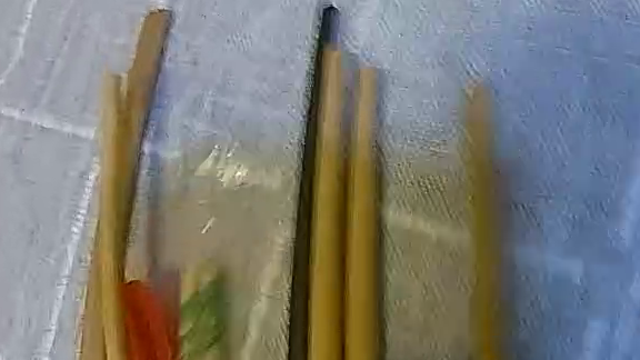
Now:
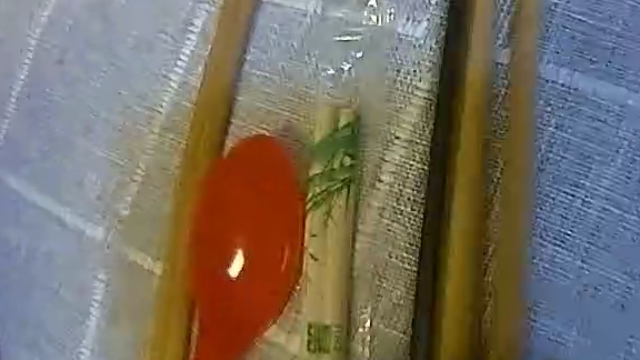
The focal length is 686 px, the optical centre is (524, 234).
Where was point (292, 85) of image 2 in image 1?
[171, 237]
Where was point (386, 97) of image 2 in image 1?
[248, 254]
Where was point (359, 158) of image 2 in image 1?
[225, 316]
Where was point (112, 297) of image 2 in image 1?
out of view
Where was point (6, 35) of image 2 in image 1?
out of view
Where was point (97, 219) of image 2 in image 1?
out of view
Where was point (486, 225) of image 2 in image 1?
out of view
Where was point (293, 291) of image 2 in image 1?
out of view
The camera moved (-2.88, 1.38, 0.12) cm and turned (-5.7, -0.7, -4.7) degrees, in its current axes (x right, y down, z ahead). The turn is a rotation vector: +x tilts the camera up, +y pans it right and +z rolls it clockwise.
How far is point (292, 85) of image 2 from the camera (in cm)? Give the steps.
Same point in image 1: (171, 237)
Lens distortion: too large to triangulate
Depth ≈ 14.8 cm
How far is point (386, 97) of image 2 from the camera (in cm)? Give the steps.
Same point in image 1: (248, 254)
Lens distortion: too large to triangulate
Depth ≈ 14.3 cm
